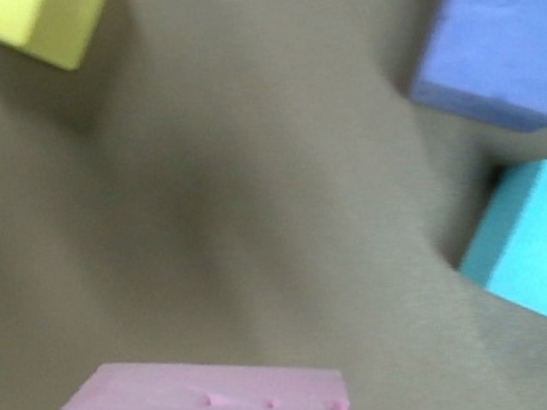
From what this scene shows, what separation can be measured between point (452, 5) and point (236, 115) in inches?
4.53

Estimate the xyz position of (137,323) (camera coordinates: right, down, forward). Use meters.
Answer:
(-0.072, 0.063, 0.324)

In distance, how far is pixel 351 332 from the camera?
0.315 metres

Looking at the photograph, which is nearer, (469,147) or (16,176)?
(469,147)

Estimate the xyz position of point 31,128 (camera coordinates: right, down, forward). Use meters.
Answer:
(-0.129, -0.041, 0.328)

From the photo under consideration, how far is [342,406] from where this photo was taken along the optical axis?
0.440 feet

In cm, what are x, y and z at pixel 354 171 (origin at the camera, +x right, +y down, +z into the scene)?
(4.1, -1.6, 31.3)

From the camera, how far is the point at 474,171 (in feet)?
1.013

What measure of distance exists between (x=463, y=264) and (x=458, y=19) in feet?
0.380

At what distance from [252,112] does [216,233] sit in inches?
2.54

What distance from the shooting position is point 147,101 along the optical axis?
1.057ft

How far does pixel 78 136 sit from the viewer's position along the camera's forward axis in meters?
0.326

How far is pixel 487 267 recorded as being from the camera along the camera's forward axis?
0.867 feet

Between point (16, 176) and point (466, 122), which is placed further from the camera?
point (16, 176)

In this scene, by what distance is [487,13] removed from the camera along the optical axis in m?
0.255

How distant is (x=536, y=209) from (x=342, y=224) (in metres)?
0.095

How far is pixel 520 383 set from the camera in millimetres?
307

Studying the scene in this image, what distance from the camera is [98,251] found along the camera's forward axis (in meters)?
0.326

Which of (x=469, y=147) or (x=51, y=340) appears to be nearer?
(x=469, y=147)

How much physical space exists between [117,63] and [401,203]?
162 millimetres

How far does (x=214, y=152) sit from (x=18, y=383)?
0.168 metres
